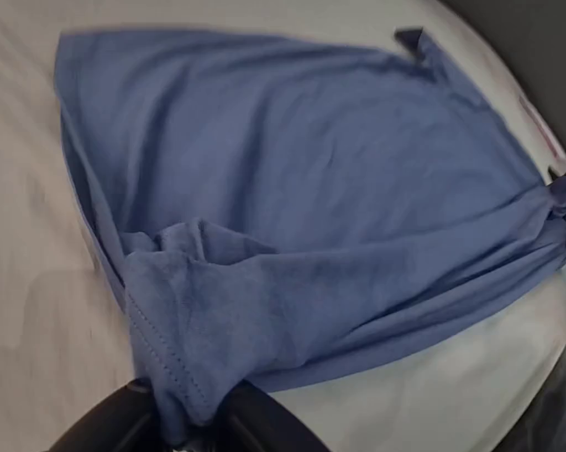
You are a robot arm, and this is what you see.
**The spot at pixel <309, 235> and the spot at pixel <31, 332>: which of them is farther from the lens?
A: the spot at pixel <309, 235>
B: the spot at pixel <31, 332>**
A

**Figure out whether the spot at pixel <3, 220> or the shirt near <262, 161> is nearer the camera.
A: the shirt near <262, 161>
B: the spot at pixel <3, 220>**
B

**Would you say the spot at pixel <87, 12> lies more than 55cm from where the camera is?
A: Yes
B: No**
B

